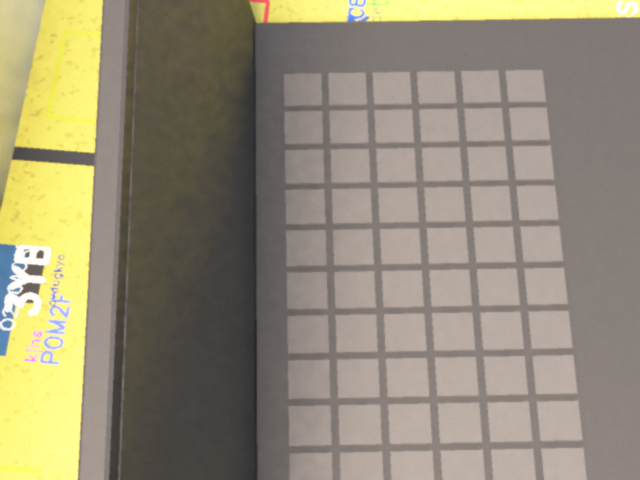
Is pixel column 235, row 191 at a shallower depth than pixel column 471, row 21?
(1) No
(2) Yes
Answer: (2) Yes
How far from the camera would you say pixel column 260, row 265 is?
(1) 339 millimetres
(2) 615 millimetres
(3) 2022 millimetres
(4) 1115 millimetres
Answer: (2) 615 millimetres
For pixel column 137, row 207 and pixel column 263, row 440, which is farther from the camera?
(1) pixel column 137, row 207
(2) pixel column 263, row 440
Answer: (2) pixel column 263, row 440
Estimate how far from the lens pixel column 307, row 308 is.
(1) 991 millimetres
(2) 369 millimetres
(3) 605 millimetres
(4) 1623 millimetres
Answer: (3) 605 millimetres
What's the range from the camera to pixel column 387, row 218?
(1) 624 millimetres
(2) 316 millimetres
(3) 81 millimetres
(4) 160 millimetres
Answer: (1) 624 millimetres
